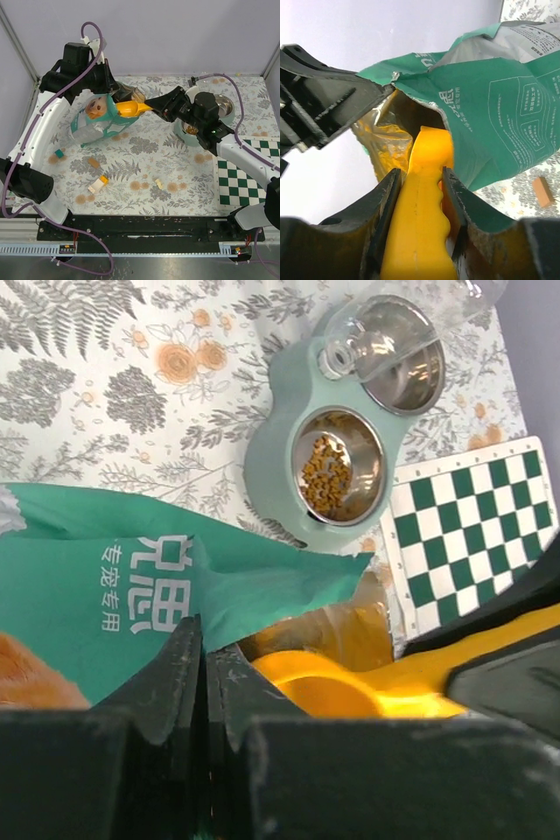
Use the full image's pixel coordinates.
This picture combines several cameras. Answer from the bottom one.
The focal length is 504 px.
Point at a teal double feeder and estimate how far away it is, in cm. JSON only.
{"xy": [273, 455], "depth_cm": 48.6}
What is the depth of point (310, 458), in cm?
52.4
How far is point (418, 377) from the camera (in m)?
0.559
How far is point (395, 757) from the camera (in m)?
0.032
